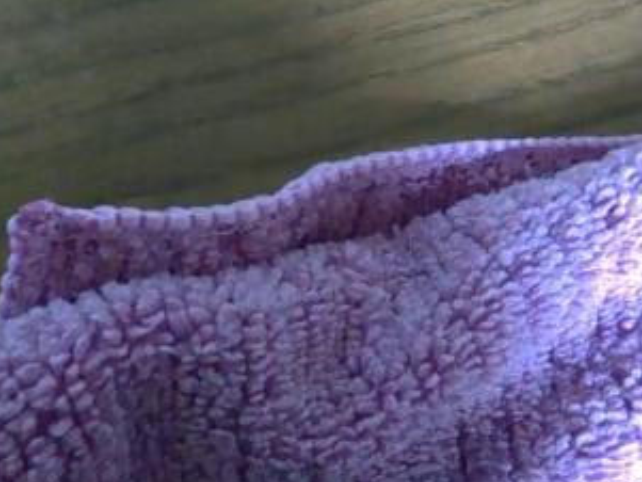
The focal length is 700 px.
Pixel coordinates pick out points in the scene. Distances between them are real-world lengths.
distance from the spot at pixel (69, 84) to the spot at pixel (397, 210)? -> 1.9 inches
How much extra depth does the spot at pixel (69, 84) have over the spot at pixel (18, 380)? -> 1.0 inches
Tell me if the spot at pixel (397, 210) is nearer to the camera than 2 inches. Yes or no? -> no
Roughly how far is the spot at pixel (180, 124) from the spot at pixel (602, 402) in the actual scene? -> 2.7 inches
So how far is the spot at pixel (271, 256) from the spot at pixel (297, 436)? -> 0.9 inches
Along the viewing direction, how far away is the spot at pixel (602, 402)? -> 3.4 inches
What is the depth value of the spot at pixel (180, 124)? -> 3.9 inches
